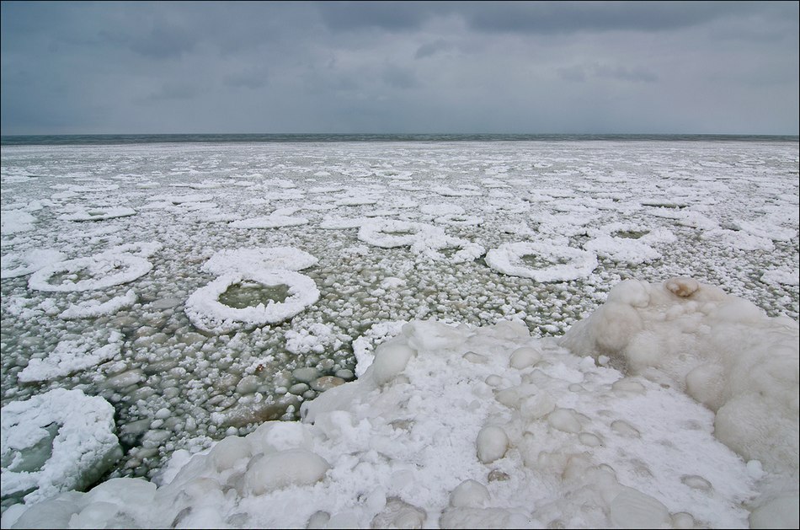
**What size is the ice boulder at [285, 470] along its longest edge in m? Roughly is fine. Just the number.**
0.3

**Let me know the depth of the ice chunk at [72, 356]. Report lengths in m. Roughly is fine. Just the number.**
2.9

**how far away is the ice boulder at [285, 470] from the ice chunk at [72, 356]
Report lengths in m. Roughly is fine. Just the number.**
2.0

